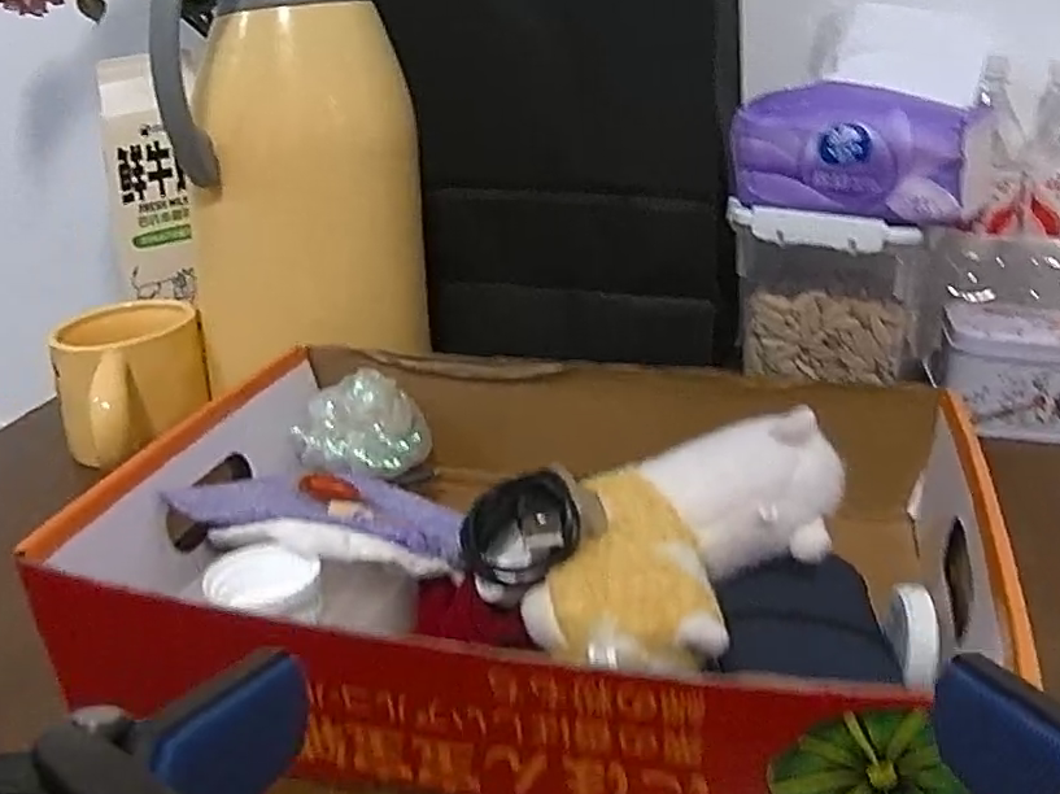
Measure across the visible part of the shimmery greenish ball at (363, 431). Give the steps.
Real size ≈ 5.8 cm
Edges: (308, 465), (412, 403)
Size in pixels = √((412 - 308)² + (465 - 403)²) = 121 px
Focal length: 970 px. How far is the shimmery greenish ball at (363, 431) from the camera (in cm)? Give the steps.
Distance from the camera = focal length · real size / size in pixels = 970 · 5.8 / 121 = 46.5 cm
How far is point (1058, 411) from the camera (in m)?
0.540
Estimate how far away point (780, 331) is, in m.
0.569
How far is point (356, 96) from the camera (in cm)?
48.3
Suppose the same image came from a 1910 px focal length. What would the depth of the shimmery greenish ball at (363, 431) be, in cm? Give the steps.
Distance from the camera = focal length · real size / size in pixels = 1910 · 5.8 / 121 = 91.6 cm
